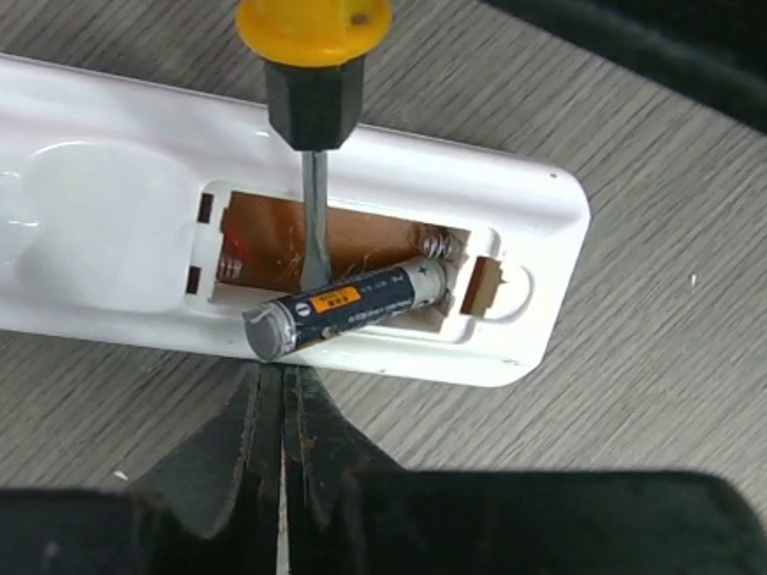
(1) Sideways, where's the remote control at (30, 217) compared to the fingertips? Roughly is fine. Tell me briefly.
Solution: Roughly 43 mm left for the remote control at (30, 217).
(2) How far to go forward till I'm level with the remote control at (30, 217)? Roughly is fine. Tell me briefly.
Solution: Looks like 5 mm.
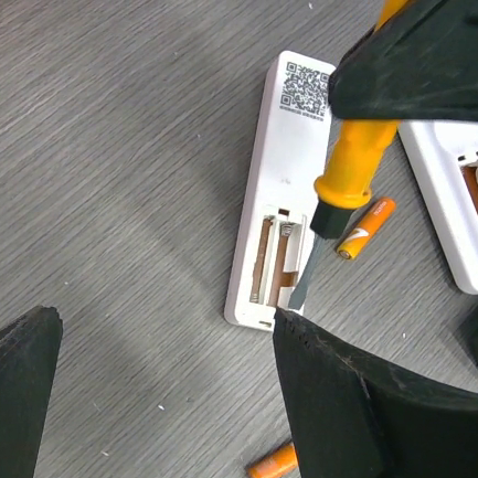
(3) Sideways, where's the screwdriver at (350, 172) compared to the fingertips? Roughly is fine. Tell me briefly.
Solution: Roughly 58 mm right for the screwdriver at (350, 172).
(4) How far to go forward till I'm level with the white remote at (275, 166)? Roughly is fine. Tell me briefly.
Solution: Looks like 99 mm.
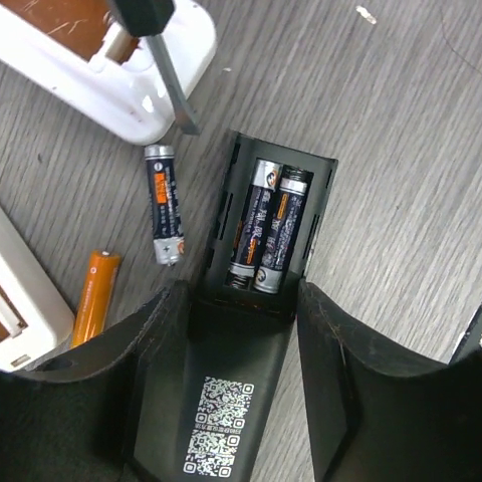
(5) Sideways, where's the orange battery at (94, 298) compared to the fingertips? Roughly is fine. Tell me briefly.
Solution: Roughly 53 mm left for the orange battery at (94, 298).
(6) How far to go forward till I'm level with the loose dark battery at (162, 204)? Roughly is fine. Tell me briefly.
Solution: Looks like 18 mm.
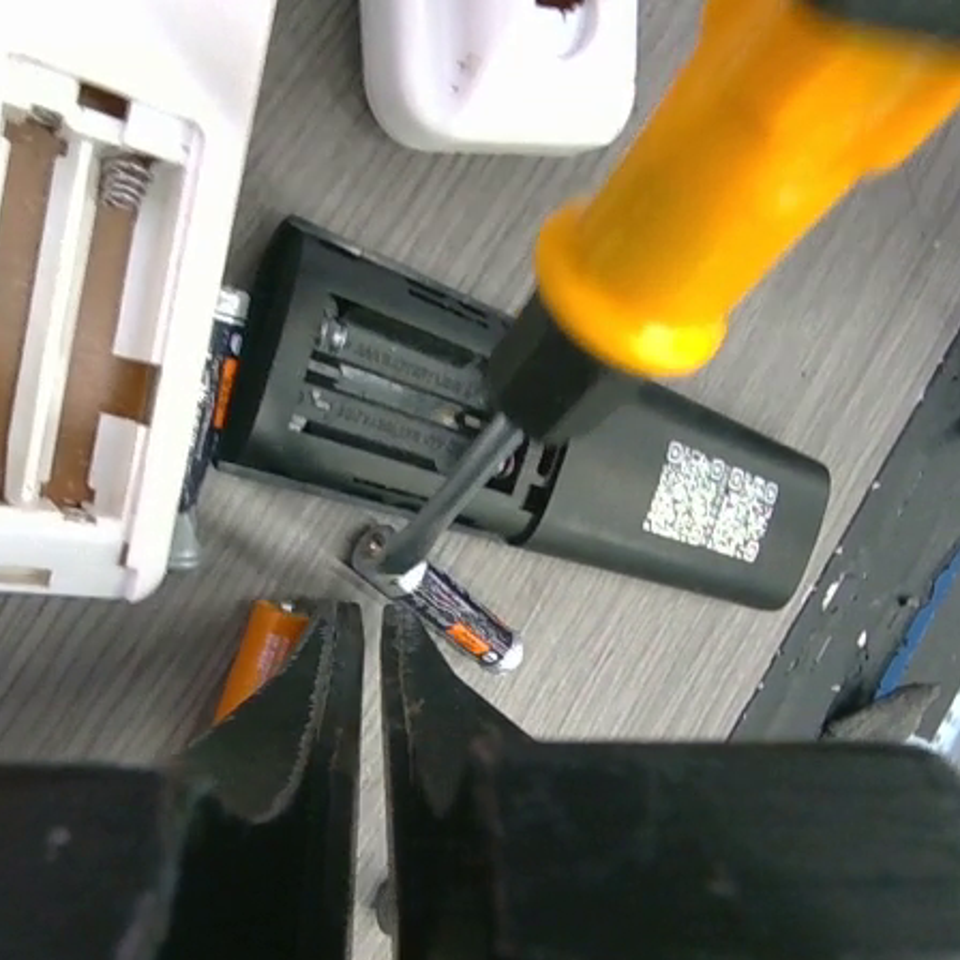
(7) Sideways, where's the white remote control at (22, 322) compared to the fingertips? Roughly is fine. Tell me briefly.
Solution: Roughly 41 mm left for the white remote control at (22, 322).
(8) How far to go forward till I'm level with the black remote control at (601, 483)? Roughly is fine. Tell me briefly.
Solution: Looks like 27 mm.
